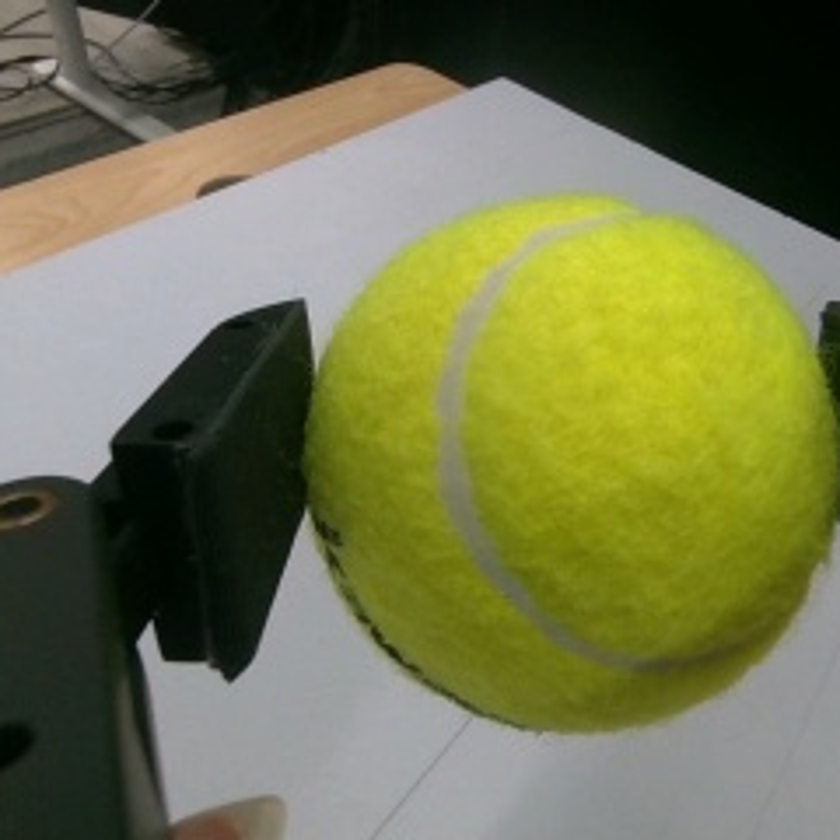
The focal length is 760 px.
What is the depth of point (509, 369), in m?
0.080
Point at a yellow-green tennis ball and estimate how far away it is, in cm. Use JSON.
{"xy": [572, 453], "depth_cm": 7.7}
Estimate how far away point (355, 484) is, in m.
0.090
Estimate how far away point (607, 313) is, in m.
0.081
